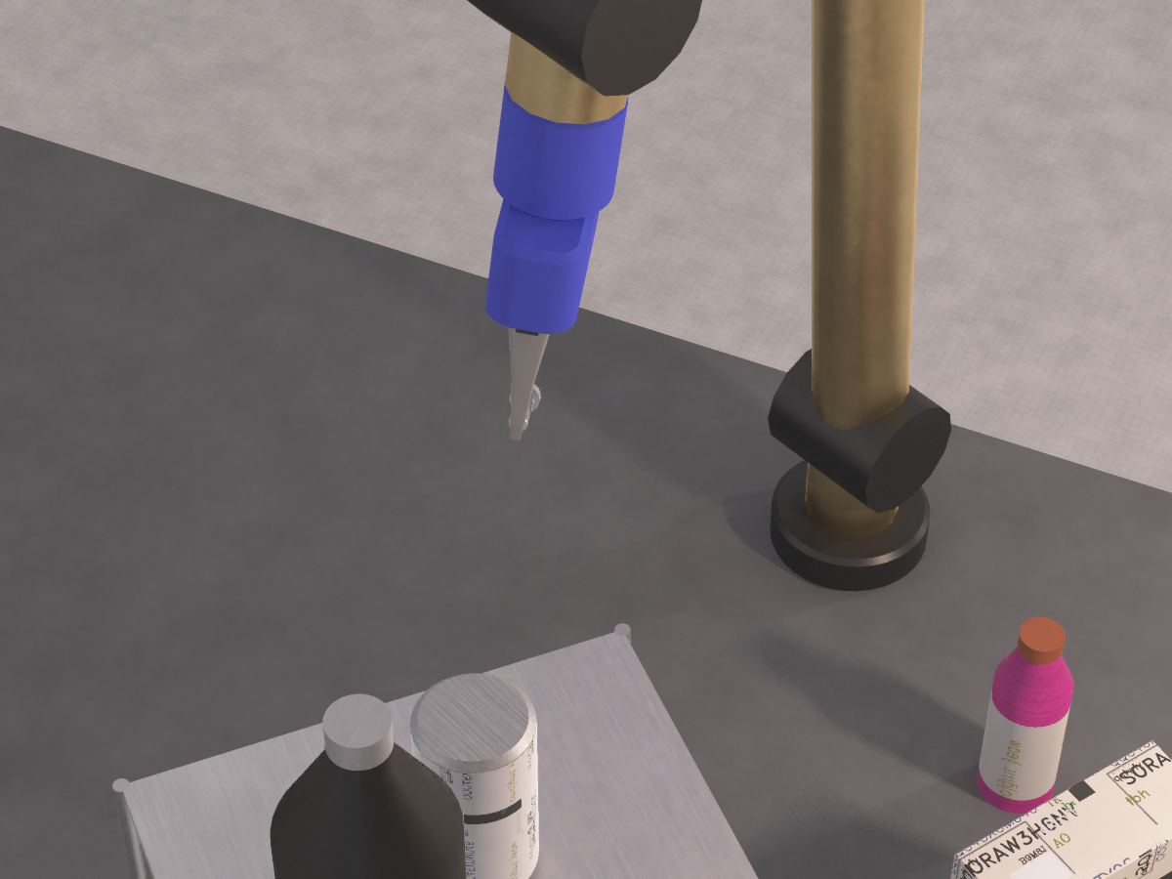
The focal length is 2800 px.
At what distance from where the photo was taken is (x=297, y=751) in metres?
1.596

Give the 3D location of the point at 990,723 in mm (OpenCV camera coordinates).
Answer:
(274, 192, 1896)

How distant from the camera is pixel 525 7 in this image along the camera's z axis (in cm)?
148.5

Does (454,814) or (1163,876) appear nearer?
(454,814)

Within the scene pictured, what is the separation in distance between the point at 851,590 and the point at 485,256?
5.157 ft

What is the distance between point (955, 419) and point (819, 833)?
1502mm

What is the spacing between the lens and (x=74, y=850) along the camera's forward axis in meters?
1.912

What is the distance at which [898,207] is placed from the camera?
1.828m

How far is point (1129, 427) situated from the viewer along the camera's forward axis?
335.9 cm

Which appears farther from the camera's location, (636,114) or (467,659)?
(636,114)

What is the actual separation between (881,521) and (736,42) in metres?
1.918

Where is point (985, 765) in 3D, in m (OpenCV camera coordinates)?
(0.275, 0.224, 1.924)

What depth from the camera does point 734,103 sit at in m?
3.789

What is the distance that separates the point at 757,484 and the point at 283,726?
42.0 cm

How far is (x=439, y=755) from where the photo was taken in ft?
4.729

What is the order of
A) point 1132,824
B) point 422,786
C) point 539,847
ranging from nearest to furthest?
1. point 422,786
2. point 539,847
3. point 1132,824

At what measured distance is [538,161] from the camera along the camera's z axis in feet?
5.088
